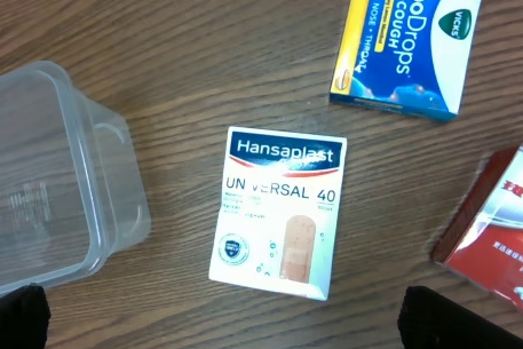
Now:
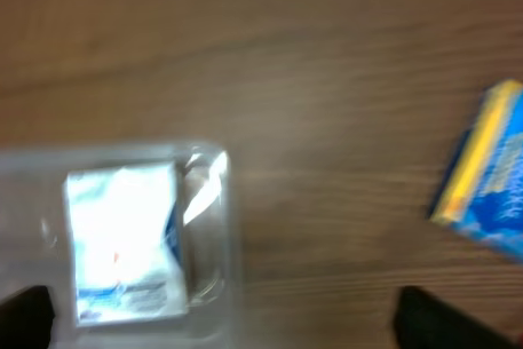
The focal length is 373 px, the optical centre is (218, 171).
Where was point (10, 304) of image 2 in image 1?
on the gripper
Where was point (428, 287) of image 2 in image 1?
[353, 177]
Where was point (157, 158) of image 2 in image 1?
hidden
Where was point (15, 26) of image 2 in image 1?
out of view
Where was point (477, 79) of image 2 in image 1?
out of view
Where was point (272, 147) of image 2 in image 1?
[171, 81]
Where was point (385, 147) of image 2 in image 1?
[276, 49]
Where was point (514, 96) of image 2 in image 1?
out of view
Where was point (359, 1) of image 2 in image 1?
out of view
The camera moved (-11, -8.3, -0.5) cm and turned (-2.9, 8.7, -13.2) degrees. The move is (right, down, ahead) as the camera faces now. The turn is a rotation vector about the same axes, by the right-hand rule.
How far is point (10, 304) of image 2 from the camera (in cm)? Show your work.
Match in image 1: it moves with the camera, so can't triangulate
Depth by eye ≈ 7.9 cm
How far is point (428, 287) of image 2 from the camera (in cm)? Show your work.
Match in image 1: (353, 177)
Lens distortion: small
With the camera's turn undone = (353, 177) rotated by (2.9, -8.7, 13.2) degrees = (290, 181)
Parallax in x = 290 - 428 = -138 px
Pixels from centre = 290 - 218 = 72 px
Depth = (focal length × move right - pixels from centre × move ahead) / parallax = (373 × (-11) - 72 × (-0.5)) / (-138) = (-4103 - (-36)) / (-138) = -4067 / (-138) = 29.5 cm
